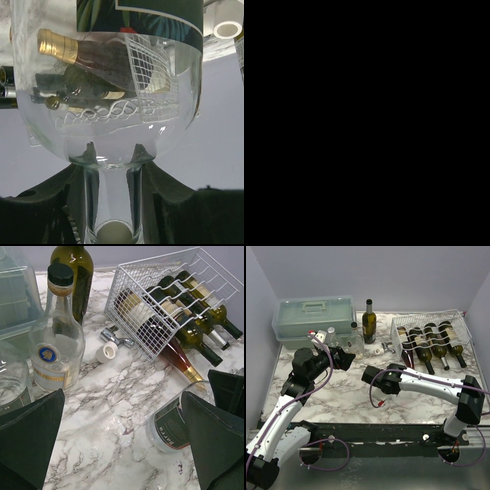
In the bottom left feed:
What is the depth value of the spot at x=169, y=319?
46.3 centimeters.
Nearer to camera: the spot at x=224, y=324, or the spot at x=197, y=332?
The spot at x=197, y=332.
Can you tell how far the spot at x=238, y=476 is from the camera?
6.9 centimeters.
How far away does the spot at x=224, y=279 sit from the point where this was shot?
69.6 centimeters.
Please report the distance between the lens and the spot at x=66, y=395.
42.1 centimeters.
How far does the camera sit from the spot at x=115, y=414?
42.8 centimeters.
